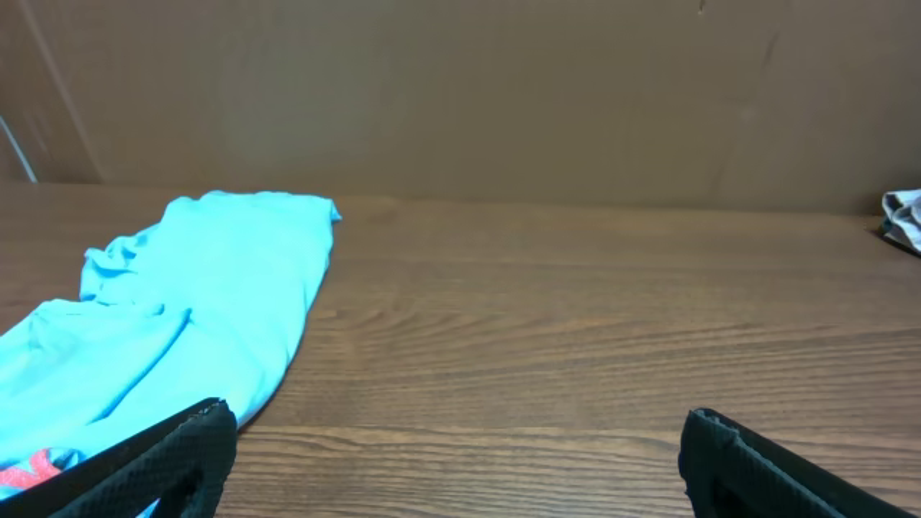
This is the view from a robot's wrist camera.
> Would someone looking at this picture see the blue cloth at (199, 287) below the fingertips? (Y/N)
N
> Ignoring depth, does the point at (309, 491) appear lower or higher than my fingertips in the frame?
lower
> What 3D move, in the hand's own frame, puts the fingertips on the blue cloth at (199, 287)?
left 22.1 cm, down 12.0 cm, forward 27.0 cm
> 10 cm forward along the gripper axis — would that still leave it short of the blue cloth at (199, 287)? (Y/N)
Y
